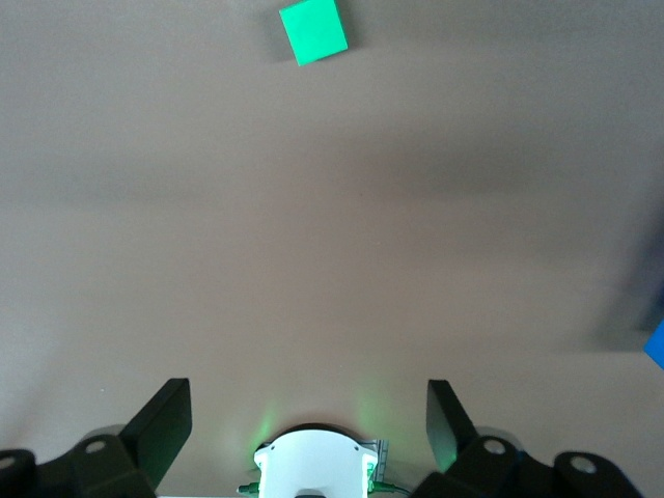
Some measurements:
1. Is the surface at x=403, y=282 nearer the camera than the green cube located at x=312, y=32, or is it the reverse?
the green cube located at x=312, y=32
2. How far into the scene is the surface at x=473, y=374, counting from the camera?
~50.1 cm
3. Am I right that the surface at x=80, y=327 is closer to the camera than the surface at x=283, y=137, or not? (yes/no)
no
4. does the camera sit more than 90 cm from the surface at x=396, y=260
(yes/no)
no
